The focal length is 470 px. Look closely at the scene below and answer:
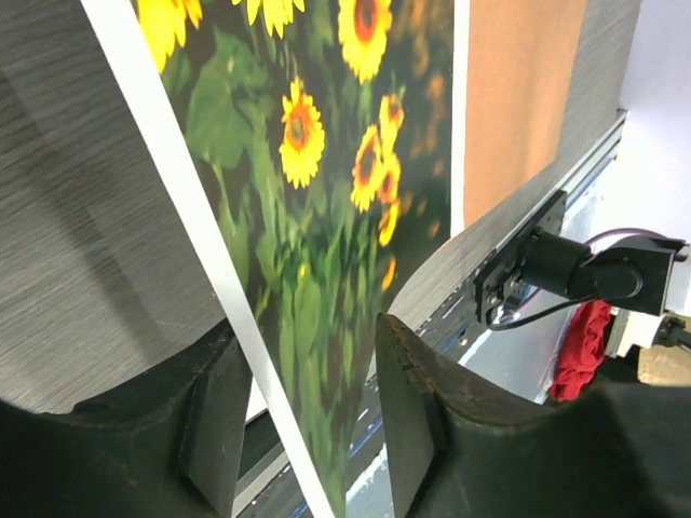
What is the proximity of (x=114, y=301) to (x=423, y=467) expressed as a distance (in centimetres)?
16.3

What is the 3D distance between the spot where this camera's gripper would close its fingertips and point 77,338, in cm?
11.0

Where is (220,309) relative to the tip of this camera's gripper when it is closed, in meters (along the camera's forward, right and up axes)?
(0.094, -0.055, -0.008)

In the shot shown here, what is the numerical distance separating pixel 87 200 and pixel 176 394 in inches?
5.08

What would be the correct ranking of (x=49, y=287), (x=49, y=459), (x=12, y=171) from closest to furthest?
(x=49, y=459), (x=12, y=171), (x=49, y=287)

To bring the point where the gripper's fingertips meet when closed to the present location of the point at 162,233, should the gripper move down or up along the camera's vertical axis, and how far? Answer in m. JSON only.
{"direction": "up", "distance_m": 0.030}

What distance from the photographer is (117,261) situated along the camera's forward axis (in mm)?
191

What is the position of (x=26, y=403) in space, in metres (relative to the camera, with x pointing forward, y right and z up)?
(0.182, -0.130, -0.059)

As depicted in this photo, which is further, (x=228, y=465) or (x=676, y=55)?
(x=676, y=55)

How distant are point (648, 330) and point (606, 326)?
0.525 meters

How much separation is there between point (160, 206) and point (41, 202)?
4.6cm

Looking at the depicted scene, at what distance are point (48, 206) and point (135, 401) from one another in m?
0.127

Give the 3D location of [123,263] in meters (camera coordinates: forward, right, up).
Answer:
(0.194, -0.095, -0.002)

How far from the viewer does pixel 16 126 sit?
0.488 feet

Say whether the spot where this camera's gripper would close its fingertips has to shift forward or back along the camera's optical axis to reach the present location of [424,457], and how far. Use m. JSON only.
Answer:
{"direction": "back", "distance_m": 0.070}

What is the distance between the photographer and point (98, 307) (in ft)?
0.629

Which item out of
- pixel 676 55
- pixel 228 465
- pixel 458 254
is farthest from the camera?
pixel 676 55

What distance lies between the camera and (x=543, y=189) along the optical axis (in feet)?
1.794

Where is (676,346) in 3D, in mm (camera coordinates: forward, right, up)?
(1280, 881, -235)

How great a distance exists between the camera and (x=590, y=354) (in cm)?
92.2

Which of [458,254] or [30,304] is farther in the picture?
[458,254]

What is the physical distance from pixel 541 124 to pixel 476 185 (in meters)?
0.128

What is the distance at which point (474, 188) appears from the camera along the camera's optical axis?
16.03 inches

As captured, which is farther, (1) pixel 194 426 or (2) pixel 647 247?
(2) pixel 647 247

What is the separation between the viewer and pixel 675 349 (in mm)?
1278

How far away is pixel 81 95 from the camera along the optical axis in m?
0.160

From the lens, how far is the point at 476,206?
0.425 m
